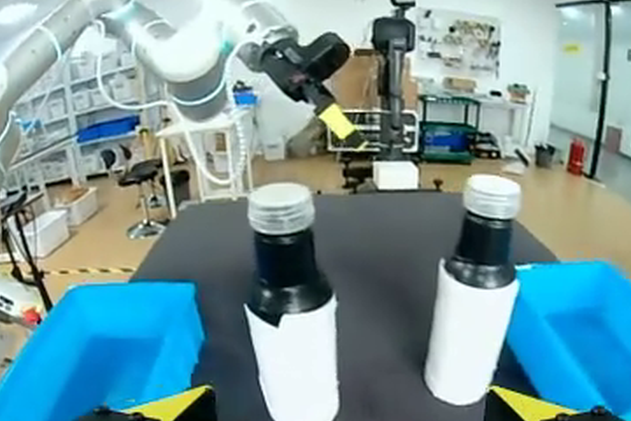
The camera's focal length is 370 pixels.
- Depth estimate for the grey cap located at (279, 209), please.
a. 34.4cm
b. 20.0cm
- b
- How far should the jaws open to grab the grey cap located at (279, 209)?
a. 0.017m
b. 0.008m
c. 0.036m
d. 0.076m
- c
